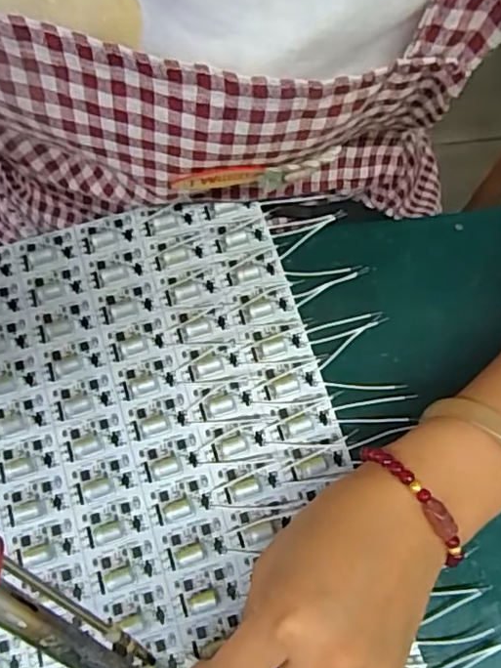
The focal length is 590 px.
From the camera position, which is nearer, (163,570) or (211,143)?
(211,143)

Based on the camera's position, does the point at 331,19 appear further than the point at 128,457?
No

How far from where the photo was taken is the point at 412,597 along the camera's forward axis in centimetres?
22.3

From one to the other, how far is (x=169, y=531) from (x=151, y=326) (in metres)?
0.11

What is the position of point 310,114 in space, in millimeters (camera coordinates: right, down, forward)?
(24, -83, 240)

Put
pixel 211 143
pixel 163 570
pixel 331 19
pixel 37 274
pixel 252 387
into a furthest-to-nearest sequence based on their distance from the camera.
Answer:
pixel 37 274 > pixel 252 387 > pixel 163 570 > pixel 211 143 > pixel 331 19

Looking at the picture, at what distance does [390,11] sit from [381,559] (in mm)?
195

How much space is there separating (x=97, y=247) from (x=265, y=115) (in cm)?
14.8

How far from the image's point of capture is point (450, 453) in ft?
0.79

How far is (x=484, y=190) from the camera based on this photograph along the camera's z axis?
0.90 m

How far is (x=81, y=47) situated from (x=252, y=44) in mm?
58

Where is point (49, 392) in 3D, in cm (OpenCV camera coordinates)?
(-10.6, 3.2, 31.8)

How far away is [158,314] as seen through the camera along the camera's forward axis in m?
0.33

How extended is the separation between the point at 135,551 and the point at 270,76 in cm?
21.6

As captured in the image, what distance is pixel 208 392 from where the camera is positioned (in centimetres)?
31.3

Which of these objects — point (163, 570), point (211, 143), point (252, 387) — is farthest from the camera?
point (252, 387)

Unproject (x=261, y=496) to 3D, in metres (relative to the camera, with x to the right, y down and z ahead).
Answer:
(0.006, 0.083, 0.290)

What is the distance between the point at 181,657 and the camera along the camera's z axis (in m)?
0.26

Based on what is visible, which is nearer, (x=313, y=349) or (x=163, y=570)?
(x=163, y=570)

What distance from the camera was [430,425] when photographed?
25.2 cm

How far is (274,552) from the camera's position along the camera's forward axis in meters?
0.24

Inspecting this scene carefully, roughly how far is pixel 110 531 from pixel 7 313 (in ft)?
0.45

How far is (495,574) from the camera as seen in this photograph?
0.891ft
